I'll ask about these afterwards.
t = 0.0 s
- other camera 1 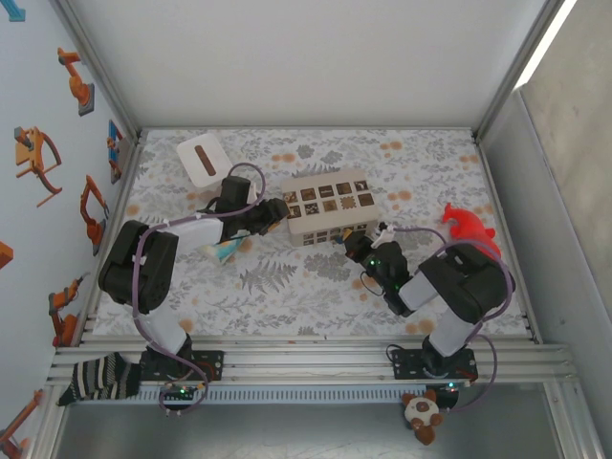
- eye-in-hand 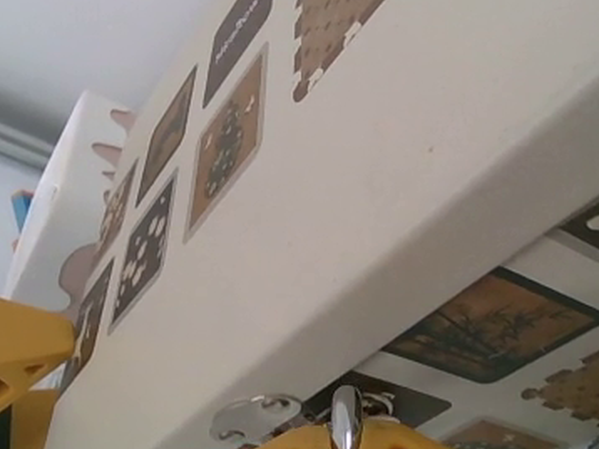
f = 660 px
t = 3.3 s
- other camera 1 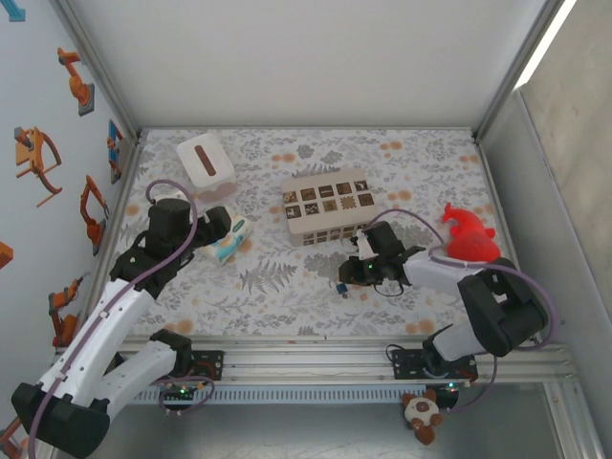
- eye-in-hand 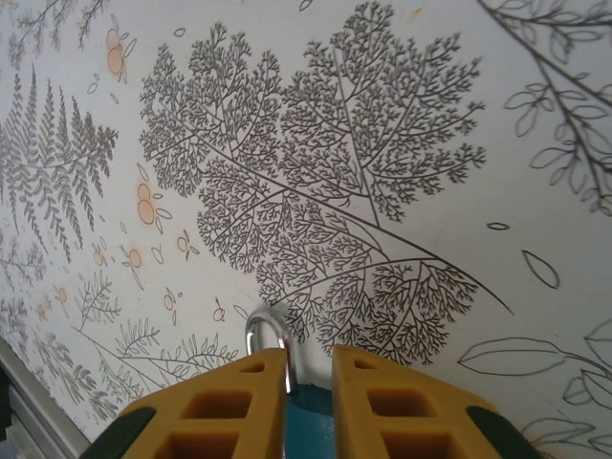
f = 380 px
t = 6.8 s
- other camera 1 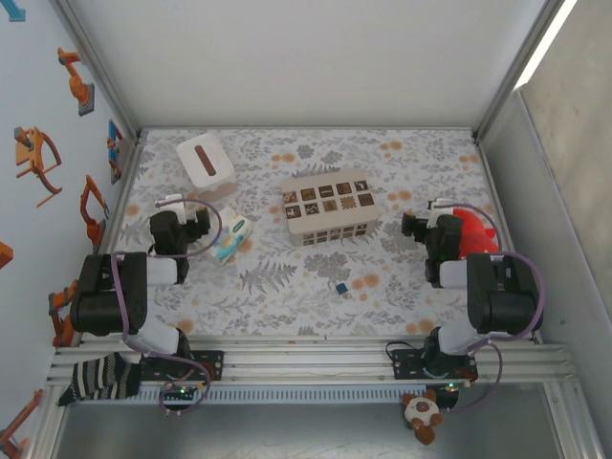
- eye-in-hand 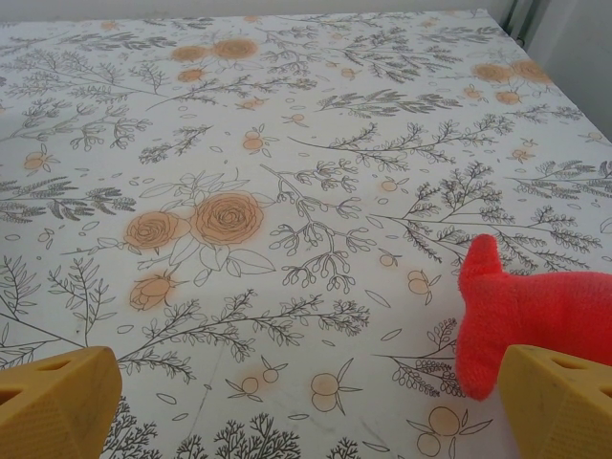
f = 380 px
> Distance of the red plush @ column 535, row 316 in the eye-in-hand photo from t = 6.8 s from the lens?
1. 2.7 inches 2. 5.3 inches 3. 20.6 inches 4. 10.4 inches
2.
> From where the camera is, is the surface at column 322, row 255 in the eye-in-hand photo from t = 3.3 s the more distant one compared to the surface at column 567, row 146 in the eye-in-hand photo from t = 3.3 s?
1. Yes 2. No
1.
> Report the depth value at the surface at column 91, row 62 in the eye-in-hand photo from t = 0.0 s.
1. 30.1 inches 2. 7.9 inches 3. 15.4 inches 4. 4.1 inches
1.
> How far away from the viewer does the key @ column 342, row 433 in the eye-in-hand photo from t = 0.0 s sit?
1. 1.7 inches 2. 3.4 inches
2.
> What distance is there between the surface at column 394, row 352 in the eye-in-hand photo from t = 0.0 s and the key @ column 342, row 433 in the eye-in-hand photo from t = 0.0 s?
0.9 inches.
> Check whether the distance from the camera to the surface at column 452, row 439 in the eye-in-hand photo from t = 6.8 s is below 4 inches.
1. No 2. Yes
1.
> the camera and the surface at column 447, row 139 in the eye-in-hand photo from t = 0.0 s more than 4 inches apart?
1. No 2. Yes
1.
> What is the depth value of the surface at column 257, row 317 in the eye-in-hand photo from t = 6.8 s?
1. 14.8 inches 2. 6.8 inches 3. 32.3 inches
2.
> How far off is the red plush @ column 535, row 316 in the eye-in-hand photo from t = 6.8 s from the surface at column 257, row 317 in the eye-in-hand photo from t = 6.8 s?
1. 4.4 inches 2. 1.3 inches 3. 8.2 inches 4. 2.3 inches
1.
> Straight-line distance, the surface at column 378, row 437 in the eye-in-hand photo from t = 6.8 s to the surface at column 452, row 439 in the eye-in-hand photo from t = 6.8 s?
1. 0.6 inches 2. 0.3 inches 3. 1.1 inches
3.
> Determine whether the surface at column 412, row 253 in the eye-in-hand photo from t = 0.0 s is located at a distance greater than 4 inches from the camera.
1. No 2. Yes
1.
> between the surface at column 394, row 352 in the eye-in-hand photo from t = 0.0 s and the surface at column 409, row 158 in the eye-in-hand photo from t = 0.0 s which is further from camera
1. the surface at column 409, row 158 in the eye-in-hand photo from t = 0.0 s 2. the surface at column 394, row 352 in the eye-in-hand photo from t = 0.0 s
2.
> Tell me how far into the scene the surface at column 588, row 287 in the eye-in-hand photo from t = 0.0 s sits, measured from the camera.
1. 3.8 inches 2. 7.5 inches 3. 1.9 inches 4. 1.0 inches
1.
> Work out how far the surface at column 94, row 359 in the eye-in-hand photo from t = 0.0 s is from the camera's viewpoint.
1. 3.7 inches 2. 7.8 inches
2.
